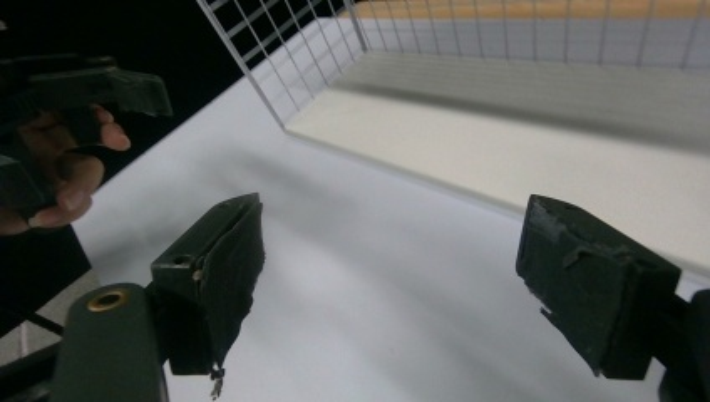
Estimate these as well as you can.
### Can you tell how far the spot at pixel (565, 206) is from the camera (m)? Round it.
0.09 metres

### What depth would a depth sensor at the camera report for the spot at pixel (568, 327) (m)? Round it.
0.08 metres

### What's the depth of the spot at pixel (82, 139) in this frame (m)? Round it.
0.25 metres

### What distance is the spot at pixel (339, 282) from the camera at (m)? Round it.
0.26 metres

